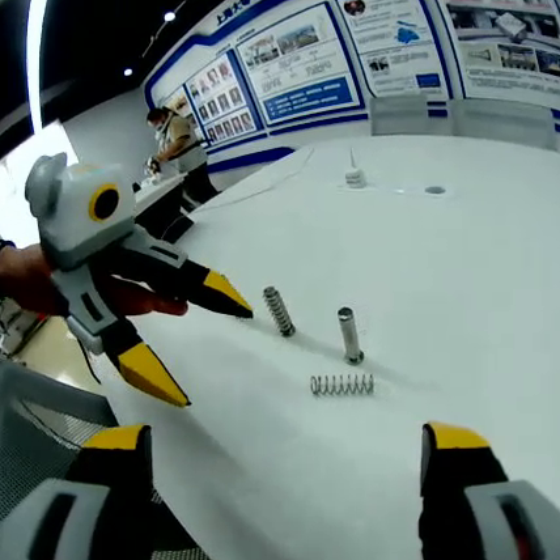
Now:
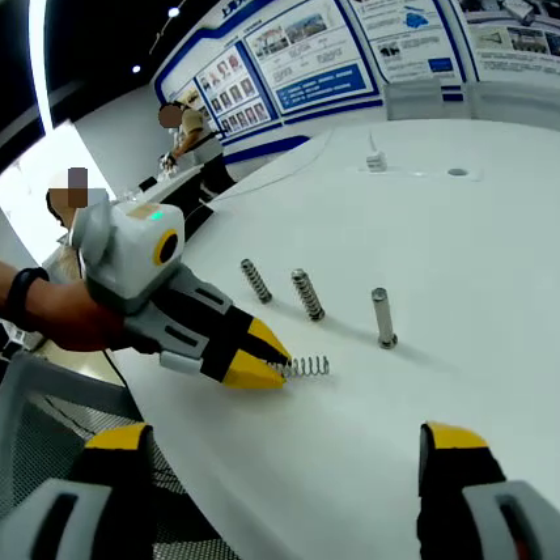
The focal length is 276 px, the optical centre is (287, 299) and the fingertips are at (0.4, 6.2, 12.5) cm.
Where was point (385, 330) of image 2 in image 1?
[351, 347]
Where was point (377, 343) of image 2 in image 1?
[344, 359]
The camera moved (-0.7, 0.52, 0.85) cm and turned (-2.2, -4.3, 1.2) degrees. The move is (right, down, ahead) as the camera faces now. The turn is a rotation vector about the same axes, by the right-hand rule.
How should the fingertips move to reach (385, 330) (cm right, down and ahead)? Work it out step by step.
In image 1: (351, 347)
Lens distortion: too large to triangulate
Estimated depth ≈ 20.8 cm
Right of the camera ≈ 7.7 cm
Down from the camera ≈ 2.5 cm
Offset = (right, down, depth) - fingertips = (7.7, 2.5, 20.8) - (0.4, 6.2, 12.5) = (7.3, -3.7, 8.3) cm
Between the fingers? no
